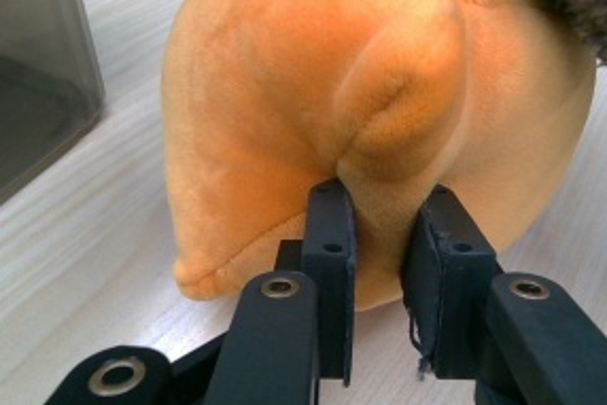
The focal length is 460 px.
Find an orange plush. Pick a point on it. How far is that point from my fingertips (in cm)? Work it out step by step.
Where the fingertips would meet: at (379, 221), depth ≈ 11.2 cm
Orange plush: at (383, 66), depth ≈ 8.7 cm
Ahead = object depth - fingertip depth = 8.7 - 11.2 = -2.5 cm
Right of the fingertips ≈ -0.2 cm
Down from the fingertips ≈ -3.1 cm
Total distance = sqrt(ahead^2 + right^2 + down^2) = sqrt((-2.5)^2 + (-0.2)^2 + (-3.1)^2) = 4.0 cm
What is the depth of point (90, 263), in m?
0.17
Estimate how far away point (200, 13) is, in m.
0.09
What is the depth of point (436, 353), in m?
0.08
